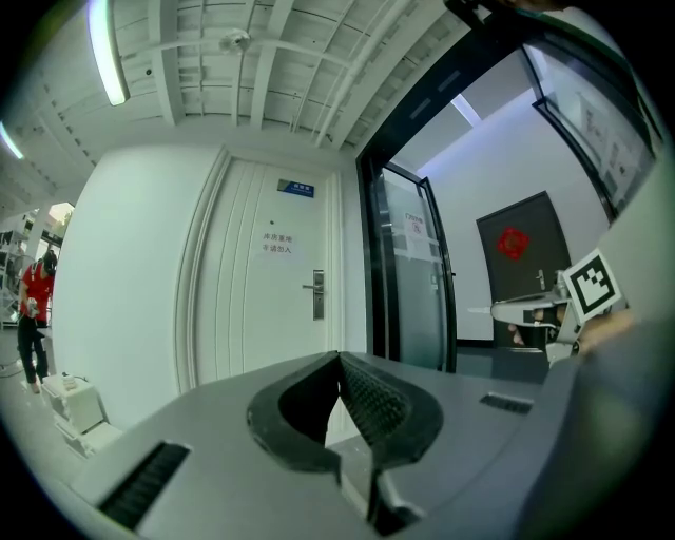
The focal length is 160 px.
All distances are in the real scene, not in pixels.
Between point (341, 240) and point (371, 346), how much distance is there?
81.7cm

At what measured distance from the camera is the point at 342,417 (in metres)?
0.786

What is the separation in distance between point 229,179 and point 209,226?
0.420 m

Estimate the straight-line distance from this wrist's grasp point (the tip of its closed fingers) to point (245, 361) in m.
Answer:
0.970

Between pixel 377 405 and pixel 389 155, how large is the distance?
199.9 centimetres

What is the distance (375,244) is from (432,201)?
112.2 centimetres

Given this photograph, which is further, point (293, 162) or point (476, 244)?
point (476, 244)

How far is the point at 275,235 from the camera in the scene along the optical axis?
1034 millimetres

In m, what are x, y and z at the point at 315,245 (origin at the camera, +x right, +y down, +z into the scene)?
(-0.179, -0.188, 1.157)

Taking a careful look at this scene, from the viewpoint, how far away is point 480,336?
2917mm

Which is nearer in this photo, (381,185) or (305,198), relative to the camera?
(305,198)

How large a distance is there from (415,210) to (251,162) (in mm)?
1622

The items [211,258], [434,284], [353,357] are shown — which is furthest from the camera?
[434,284]

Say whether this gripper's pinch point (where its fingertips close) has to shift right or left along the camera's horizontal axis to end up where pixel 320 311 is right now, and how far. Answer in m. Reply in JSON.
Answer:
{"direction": "left", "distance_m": 0.141}

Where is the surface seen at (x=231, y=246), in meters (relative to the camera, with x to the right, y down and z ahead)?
(-0.684, -0.154, 0.884)

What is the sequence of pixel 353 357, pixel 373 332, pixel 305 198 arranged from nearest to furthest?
pixel 353 357, pixel 373 332, pixel 305 198

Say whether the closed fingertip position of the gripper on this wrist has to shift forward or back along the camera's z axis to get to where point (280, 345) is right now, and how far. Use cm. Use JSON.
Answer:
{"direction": "forward", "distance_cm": 76.3}

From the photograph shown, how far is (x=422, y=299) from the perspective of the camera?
1261 millimetres

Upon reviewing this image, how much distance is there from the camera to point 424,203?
1.717 metres

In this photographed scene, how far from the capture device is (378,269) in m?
1.188

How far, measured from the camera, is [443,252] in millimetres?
1514

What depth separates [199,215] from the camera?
789 mm

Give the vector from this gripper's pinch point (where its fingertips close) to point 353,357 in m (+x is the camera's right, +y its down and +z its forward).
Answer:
(0.001, 0.003, -0.014)

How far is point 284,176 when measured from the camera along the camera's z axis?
118.3 cm

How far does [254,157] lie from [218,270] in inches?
38.94

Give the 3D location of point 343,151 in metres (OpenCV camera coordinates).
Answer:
(0.038, -1.397, 1.603)

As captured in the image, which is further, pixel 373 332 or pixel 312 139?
pixel 312 139
